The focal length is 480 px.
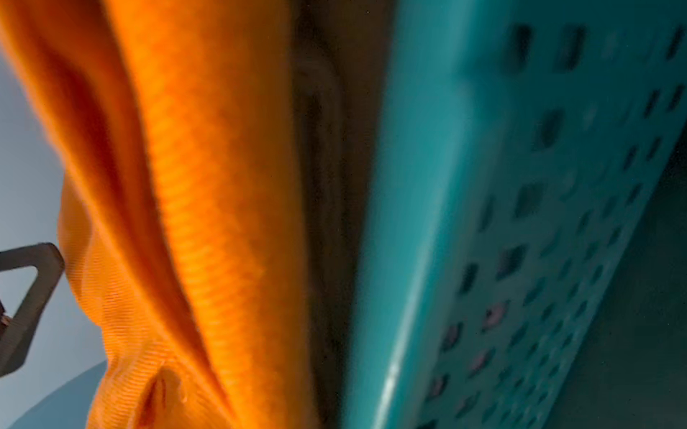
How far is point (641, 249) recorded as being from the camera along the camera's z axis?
0.137m

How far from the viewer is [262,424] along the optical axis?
6.5 centimetres

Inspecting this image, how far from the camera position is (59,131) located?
60mm

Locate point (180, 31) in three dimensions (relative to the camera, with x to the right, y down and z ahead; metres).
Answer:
(-0.017, -0.017, 0.051)

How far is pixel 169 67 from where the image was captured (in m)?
0.052

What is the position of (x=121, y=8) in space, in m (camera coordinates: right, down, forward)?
(-0.023, -0.019, 0.052)

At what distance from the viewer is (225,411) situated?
0.070 metres

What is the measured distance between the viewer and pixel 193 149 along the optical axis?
0.055 m

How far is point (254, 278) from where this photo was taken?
0.195ft

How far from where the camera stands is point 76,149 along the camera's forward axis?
60mm

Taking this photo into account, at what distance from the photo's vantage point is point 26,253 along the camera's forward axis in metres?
0.230
